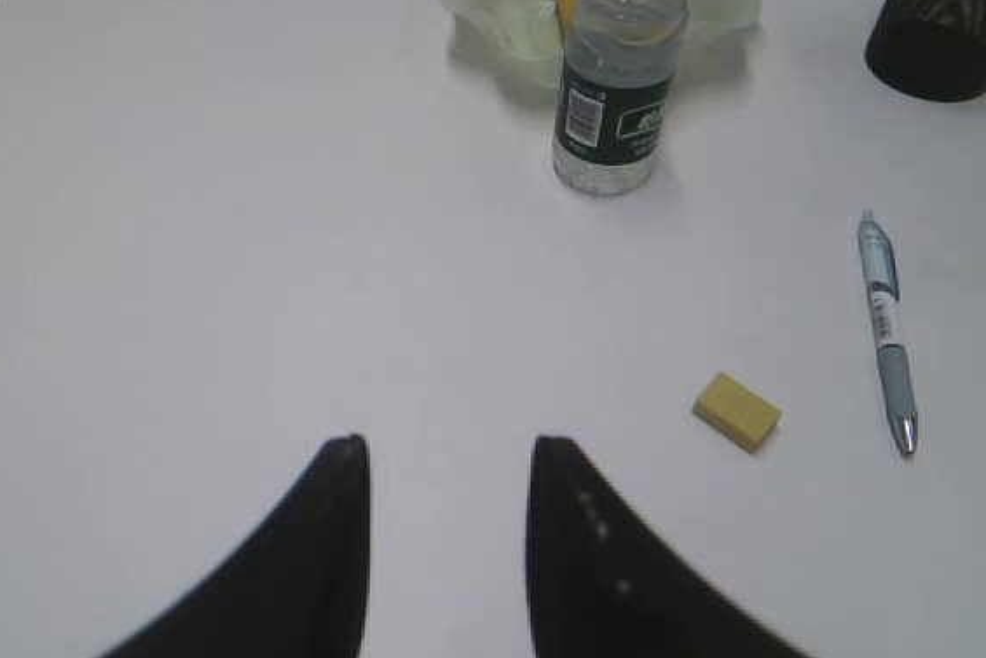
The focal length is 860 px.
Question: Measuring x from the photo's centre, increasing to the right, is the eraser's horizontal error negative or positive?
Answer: Positive.

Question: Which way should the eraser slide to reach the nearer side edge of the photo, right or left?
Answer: Right.

